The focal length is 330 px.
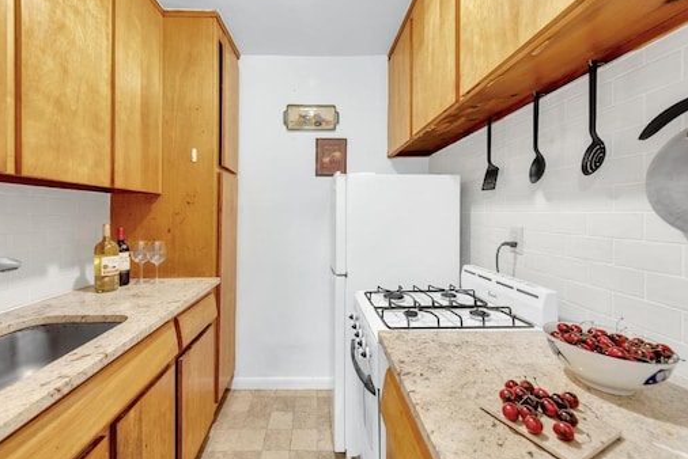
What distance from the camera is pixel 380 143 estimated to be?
2.50 metres

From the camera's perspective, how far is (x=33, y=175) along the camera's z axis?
0.99 metres

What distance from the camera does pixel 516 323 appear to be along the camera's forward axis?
4.00ft

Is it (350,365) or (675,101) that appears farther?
(350,365)

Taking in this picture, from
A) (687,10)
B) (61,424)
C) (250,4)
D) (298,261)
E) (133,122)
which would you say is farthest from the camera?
(298,261)

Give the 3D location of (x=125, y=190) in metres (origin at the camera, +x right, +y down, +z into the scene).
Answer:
(-1.13, -0.20, 1.65)

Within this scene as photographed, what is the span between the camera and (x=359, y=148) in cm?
248

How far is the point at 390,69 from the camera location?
2371 mm

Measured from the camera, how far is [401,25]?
2046mm

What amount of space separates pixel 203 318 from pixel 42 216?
0.85 metres

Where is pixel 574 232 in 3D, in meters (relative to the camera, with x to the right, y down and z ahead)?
(0.79, 0.01, 1.21)

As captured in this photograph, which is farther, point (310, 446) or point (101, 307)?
point (310, 446)

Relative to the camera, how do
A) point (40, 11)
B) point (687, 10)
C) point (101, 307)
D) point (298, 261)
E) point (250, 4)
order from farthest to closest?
point (298, 261) > point (250, 4) > point (101, 307) > point (40, 11) > point (687, 10)

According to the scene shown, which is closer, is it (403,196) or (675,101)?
(675,101)

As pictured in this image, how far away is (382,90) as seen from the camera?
248 cm

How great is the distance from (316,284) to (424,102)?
1.41 meters

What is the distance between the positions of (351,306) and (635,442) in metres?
1.22

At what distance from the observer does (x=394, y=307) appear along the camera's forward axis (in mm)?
1371

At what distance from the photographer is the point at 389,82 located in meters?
2.42

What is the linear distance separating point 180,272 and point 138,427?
96cm

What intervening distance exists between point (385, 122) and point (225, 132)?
115 centimetres

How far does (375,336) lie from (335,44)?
1.98 m

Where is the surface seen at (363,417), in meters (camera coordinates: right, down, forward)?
(0.08, 0.80, 1.43)
